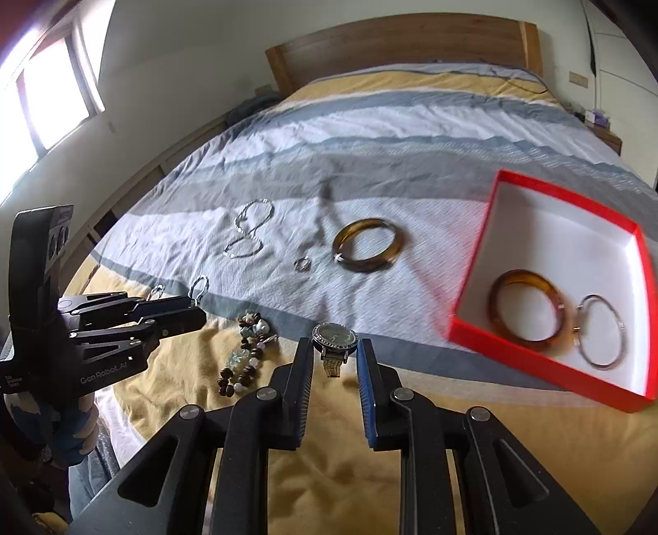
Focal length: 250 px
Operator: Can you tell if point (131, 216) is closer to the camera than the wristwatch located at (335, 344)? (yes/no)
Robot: no
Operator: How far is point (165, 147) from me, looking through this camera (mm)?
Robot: 1229
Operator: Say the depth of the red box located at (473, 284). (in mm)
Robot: 193
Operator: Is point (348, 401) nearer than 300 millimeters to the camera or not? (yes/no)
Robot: yes
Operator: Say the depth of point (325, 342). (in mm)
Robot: 116
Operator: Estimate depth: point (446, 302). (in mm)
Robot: 195
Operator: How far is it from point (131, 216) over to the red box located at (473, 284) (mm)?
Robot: 946
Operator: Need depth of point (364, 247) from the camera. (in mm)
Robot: 264
